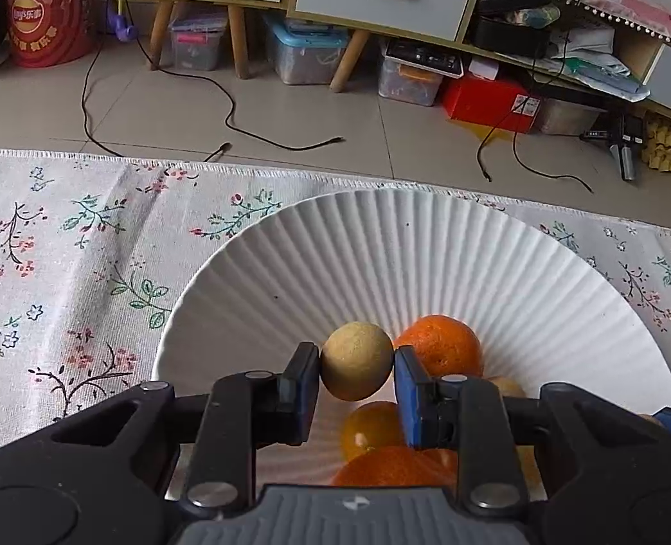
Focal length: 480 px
Subtracting the depth of the tan round fruit at (357, 362) from that of the surface at (251, 72) gives 912mm.
Of the pair the surface at (279, 470) and the white ribbed plate at (420, 249), the one farther out is the white ribbed plate at (420, 249).
Between the tan round fruit at (357, 362) and the white ribbed plate at (420, 249), the distance is 97mm.
The distance between the lens and the surface at (587, 195) is 1003mm.
